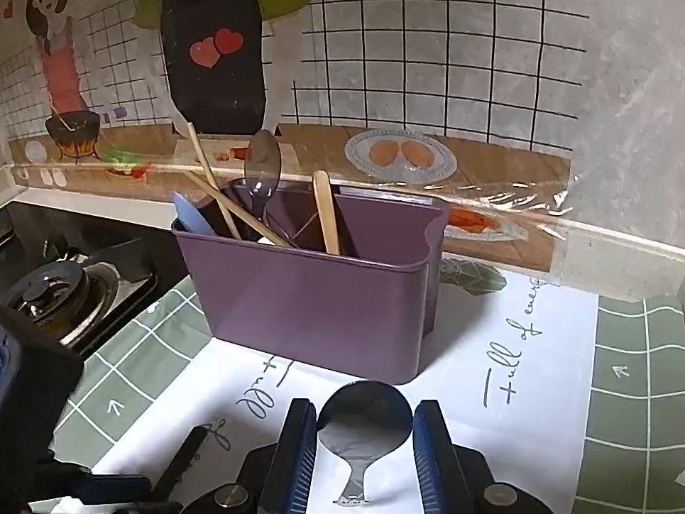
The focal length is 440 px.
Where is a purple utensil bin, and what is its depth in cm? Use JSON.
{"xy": [356, 314], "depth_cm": 27.7}
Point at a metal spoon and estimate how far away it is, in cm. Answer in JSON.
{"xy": [368, 419], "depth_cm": 14.8}
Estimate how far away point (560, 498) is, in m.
0.228
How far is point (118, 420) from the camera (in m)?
0.286
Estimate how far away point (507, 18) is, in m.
0.294
